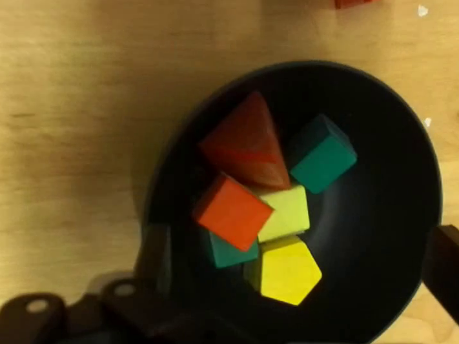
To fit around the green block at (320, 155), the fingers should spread 4 cm.
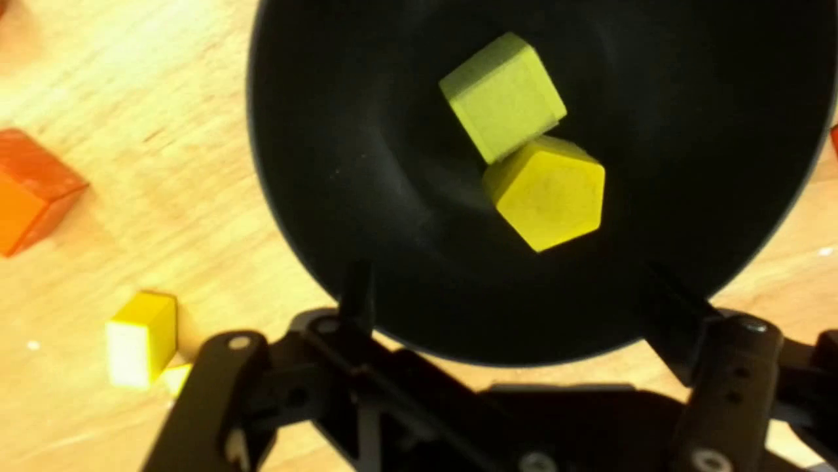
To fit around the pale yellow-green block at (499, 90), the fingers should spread 3 cm.
